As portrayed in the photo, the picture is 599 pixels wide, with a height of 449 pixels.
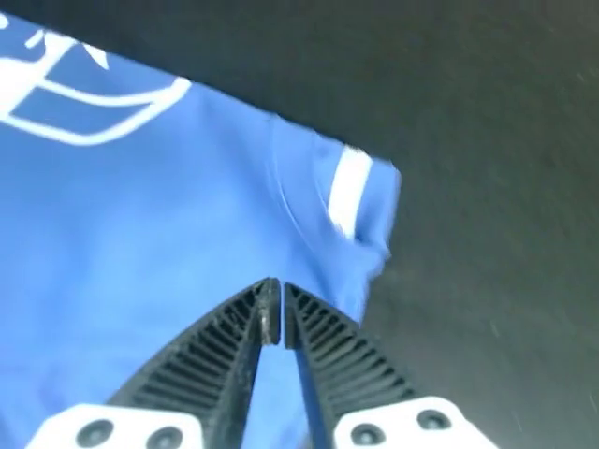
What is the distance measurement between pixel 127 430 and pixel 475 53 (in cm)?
25.2

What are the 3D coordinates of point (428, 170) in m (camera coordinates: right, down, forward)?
(0.065, -0.030, 0.233)

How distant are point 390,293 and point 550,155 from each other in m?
0.130

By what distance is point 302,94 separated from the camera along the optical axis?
219 millimetres

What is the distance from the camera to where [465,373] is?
0.230 meters

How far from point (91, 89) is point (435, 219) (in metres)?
0.184

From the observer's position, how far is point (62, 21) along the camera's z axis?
0.646ft

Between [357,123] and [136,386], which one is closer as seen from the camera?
[136,386]

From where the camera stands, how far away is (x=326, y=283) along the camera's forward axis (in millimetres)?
204

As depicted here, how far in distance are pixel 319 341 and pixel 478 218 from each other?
16.9cm

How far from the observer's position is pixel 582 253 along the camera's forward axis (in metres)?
0.253

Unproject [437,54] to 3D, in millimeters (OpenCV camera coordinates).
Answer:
(72, -96, 239)

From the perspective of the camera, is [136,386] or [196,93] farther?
[196,93]

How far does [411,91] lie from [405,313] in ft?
0.399

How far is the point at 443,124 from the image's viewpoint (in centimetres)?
23.7

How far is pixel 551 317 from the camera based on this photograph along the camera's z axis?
24.5 cm

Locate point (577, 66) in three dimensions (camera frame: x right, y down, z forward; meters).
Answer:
(0.166, -0.098, 0.262)

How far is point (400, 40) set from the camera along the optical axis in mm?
234

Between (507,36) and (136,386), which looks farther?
(507,36)

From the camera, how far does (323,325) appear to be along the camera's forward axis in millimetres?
107

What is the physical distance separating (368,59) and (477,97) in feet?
0.224
